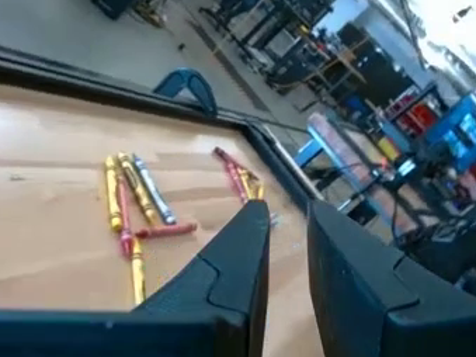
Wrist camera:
Projected onto the approach axis, the distance from the fingertips to the yellow crayon located at (x=114, y=210) comes to 25.0 cm.
Compared with the fingertips, the yellow crayon located at (x=114, y=210) sits off to the side by 12.8 cm to the left.
